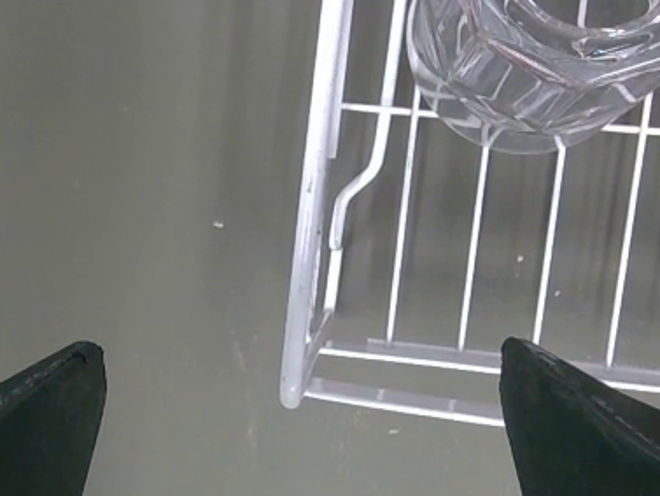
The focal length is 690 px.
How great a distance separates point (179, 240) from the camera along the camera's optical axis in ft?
0.999

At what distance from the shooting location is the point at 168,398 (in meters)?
0.312

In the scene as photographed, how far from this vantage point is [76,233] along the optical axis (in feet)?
1.012

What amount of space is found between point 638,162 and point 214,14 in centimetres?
18.6

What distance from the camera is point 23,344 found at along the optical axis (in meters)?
0.316

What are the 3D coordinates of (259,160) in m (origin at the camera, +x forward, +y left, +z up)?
(0.298, 0.031, 0.038)

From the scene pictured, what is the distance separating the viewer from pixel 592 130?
20.9 centimetres

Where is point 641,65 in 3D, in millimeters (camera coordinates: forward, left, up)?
(159, -70, 41)

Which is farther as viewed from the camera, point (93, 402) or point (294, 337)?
point (294, 337)

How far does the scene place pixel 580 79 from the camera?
16.0cm

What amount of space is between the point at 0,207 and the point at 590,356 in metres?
0.272

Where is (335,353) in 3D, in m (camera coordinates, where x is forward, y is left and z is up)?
(0.287, -0.002, -0.044)

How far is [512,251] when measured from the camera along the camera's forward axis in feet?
0.956

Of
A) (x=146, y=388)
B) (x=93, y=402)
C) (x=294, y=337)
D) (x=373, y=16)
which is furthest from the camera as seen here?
(x=146, y=388)

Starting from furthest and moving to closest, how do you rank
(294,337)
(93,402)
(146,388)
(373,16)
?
1. (146,388)
2. (373,16)
3. (294,337)
4. (93,402)

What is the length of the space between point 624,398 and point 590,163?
19.6 cm

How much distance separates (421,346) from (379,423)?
0.130 feet

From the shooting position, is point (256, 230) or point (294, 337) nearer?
point (294, 337)

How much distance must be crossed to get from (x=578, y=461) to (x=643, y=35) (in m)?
0.101

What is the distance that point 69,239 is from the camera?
309 mm

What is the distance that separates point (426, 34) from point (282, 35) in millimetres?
115

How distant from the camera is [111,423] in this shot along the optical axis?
1.034 ft

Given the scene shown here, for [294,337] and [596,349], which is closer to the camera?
[294,337]
